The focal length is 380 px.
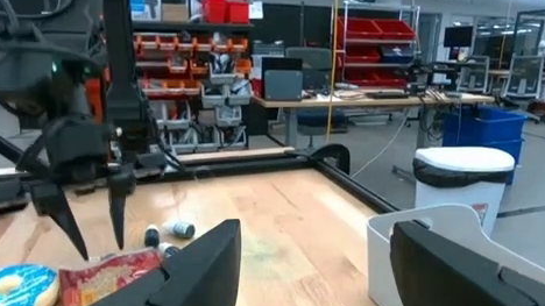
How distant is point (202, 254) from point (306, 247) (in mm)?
417

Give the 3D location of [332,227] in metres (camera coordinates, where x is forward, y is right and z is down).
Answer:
(0.537, 0.086, 0.107)

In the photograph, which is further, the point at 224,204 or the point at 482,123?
the point at 482,123

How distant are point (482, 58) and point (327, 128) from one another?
3133 millimetres

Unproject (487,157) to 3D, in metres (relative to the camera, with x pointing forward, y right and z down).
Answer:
(1.722, 0.988, 0.022)

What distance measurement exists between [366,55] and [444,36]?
1395mm

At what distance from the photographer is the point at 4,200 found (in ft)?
1.198

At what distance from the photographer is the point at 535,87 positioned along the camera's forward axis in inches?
187.12

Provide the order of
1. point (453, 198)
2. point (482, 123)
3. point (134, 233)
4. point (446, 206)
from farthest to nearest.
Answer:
point (482, 123) → point (453, 198) → point (134, 233) → point (446, 206)

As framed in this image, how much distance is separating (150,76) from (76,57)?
193.1 centimetres

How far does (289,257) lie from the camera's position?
0.459 metres

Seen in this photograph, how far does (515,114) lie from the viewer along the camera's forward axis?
2.770 m

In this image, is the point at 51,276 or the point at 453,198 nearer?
the point at 51,276

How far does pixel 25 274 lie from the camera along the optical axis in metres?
0.372

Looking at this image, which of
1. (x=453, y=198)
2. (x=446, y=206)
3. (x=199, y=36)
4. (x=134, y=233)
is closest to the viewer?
(x=446, y=206)

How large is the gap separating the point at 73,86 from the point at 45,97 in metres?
0.042

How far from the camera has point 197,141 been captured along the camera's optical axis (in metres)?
2.324

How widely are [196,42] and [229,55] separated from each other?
0.647 feet

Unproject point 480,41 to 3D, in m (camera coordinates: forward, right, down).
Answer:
(4.939, 2.704, -1.451)

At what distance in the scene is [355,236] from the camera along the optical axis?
1.673ft

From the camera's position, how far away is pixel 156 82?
223.8cm

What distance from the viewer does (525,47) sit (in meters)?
4.911

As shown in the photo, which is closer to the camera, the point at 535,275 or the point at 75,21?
the point at 535,275
